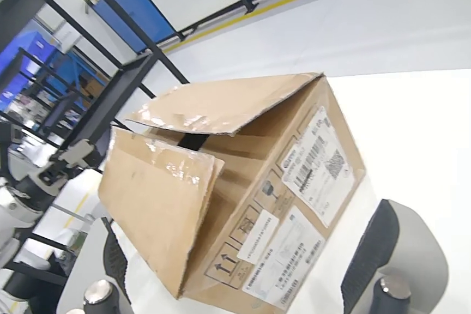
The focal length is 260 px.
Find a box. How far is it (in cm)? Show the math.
Position in the image: (231, 222)
Edges: (164, 285), (283, 76)
Apparent span = √((283 - 164)² + (285 - 76)²) = 241 px
Physical span ≈ 22.6 cm
Depth = focal length · physical span / apparent span = 260 · 22.6 / 241 = 24.4 cm
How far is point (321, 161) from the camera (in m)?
0.278
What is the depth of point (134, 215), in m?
0.275
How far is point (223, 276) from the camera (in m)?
0.239
